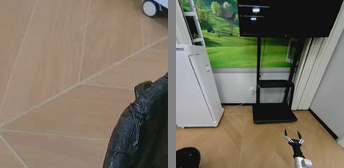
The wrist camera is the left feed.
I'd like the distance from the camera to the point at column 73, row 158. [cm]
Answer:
It's 56.7 cm away.
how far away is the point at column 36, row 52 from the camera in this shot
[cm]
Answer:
76.8 cm, roughly.
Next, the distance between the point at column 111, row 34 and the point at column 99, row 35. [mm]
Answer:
Around 33 mm.
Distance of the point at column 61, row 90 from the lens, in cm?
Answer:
Roughly 68.5 cm.
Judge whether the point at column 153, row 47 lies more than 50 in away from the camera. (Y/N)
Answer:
N
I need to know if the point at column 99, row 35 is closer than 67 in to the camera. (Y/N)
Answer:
Y
